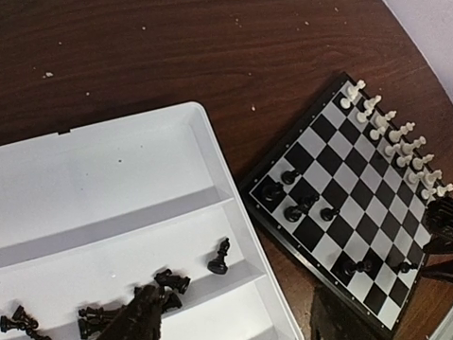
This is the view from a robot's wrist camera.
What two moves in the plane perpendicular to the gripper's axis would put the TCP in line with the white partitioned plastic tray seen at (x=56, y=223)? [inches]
The alignment correction needed for the white partitioned plastic tray seen at (x=56, y=223) in gripper coordinates is 6.6 in to the left and 3.7 in down.
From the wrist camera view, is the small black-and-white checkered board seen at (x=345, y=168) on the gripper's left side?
No
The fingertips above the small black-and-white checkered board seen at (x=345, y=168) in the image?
No.
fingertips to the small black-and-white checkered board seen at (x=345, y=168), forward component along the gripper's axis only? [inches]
Approx. 10.9 in.
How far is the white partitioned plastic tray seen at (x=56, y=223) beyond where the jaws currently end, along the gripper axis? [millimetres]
Still 139 mm.
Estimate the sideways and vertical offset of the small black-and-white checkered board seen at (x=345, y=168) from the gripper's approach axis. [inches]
To line the gripper up with the small black-and-white checkered board seen at (x=345, y=168) in its own frame, it should move 5.5 in to the right and 4.3 in down.
